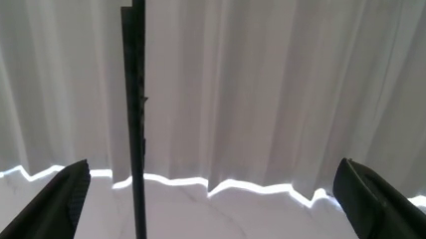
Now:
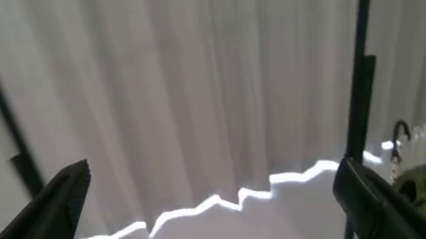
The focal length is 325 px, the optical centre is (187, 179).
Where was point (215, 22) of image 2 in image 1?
out of view
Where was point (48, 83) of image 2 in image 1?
out of view
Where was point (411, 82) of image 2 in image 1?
out of view
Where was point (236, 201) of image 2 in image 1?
[309, 198]
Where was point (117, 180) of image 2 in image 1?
[198, 127]
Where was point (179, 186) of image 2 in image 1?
[257, 159]
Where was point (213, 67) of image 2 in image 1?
[350, 39]
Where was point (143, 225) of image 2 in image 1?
[205, 183]
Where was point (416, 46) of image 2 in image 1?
out of view
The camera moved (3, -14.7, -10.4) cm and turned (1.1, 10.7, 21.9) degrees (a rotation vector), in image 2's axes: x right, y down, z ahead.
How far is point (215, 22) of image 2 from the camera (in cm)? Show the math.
Same point in image 1: out of view, so can't triangulate
Depth by eye ≈ 120.0 cm
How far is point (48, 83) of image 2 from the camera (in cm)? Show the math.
Same point in image 1: out of view, so can't triangulate
Depth by eye ≈ 113.4 cm
